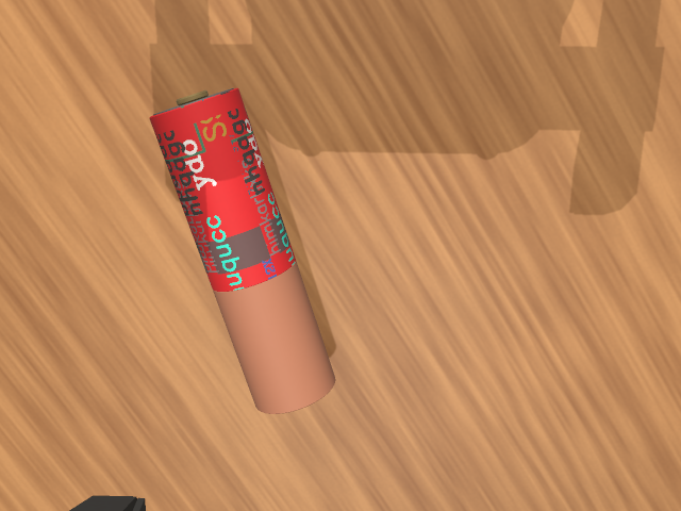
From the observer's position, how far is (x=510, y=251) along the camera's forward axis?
0.521ft

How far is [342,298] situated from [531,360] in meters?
0.044

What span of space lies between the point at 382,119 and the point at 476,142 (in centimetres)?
2.0

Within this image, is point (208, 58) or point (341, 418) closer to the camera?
point (208, 58)

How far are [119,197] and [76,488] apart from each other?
0.246 feet

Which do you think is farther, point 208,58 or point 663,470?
point 663,470

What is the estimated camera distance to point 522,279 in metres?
0.161

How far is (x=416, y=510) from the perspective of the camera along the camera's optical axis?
0.178 meters

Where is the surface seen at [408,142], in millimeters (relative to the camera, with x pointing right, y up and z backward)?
(14, 23, -153)

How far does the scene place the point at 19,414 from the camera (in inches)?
6.82

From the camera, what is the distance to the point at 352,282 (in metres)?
0.162

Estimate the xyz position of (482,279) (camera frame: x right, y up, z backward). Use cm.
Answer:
(3.1, -0.5, -16.1)

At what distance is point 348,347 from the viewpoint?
0.166m

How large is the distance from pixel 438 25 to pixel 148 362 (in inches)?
3.84

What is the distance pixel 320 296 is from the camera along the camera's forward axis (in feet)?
0.534

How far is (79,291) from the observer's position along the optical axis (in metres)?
0.164

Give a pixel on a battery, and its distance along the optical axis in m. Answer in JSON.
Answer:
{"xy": [245, 249], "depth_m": 0.141}
